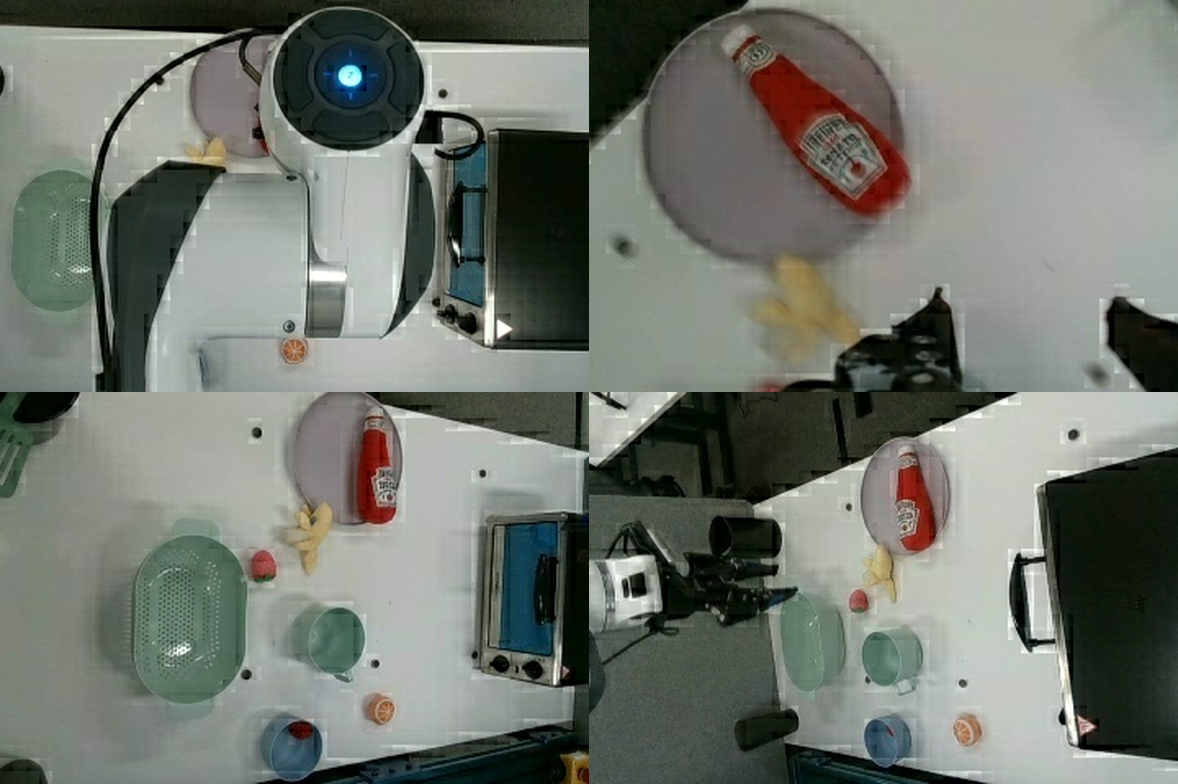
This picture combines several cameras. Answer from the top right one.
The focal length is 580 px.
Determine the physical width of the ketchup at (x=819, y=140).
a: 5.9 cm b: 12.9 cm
a: 5.9 cm
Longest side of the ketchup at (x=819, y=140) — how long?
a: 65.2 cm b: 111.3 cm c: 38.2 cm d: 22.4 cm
d: 22.4 cm
